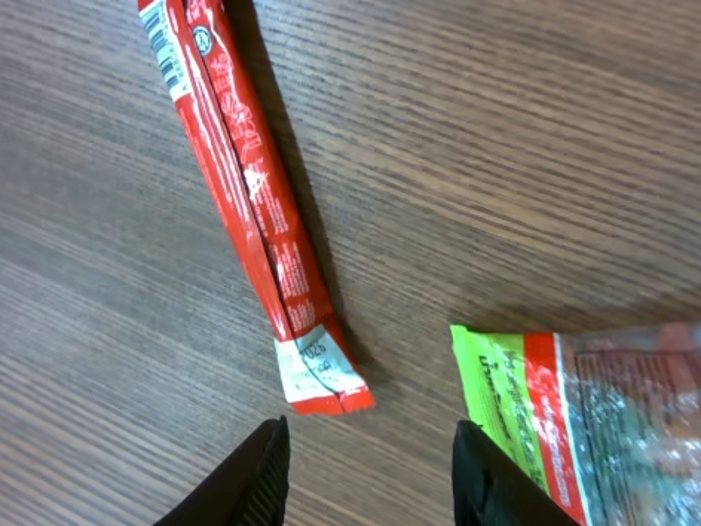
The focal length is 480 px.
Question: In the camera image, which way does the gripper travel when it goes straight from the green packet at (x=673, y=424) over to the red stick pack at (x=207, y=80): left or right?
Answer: left

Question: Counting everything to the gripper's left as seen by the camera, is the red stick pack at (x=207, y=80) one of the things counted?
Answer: yes

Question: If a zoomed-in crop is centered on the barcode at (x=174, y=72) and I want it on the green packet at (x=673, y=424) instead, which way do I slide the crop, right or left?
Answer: right

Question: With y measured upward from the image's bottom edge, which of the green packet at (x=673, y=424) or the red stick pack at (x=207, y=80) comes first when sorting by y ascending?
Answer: the green packet

